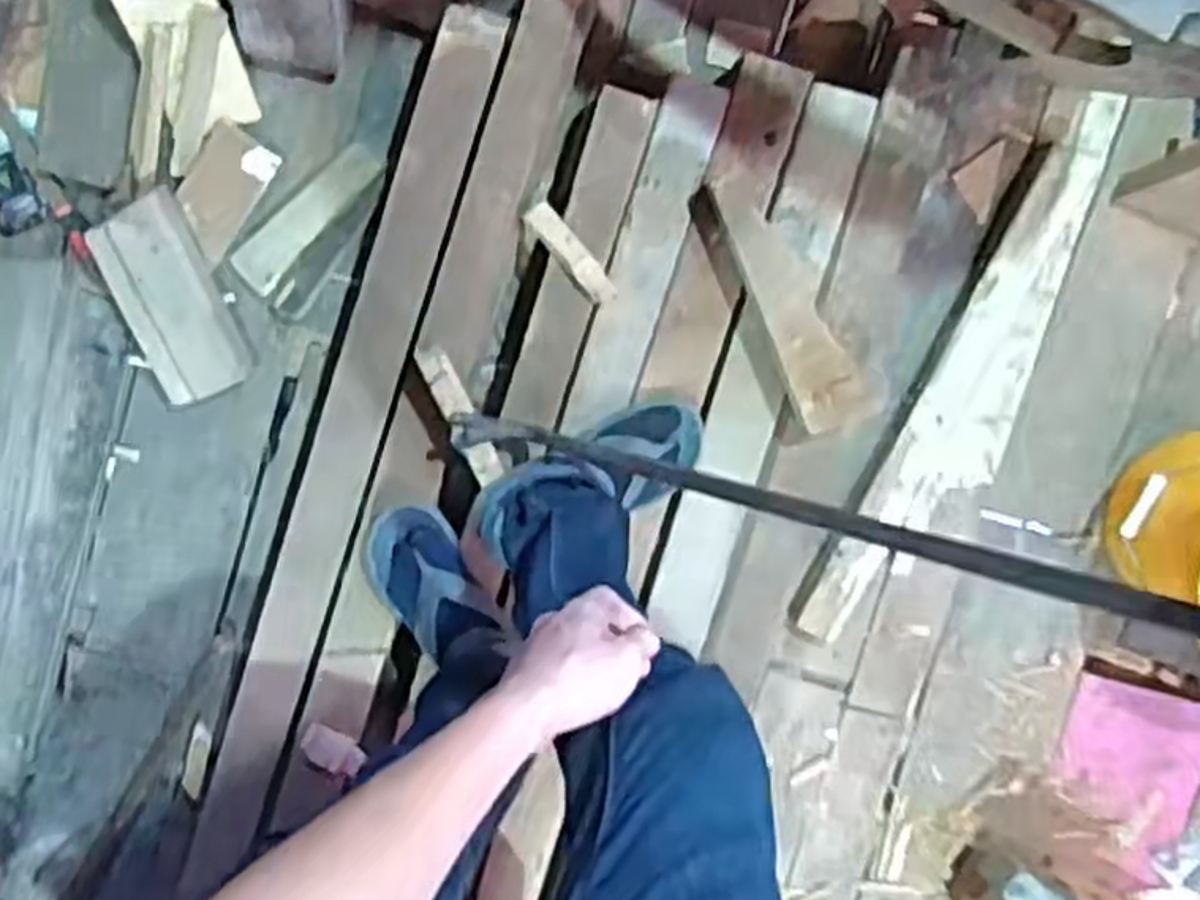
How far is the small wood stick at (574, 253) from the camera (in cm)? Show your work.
Edges: (527, 209), (610, 300)
Physical size ~ 13.6 cm
Apparent size = sqrt((610 - 527)**2 + (300 - 209)**2) = 123 px
Focal length ~ 1080 px
Depth = focal length * physical size / apparent size = 1080 * 13.6 / 123 = 119.4 cm
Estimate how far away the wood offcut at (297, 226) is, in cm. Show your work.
Edges: (364, 144), (247, 290)
Physical size ~ 22.9 cm
Apparent size = sqrt((364 - 247)**2 + (290 - 144)**2) = 187 px
Depth = focal length * physical size / apparent size = 1080 * 22.9 / 187 = 132.3 cm
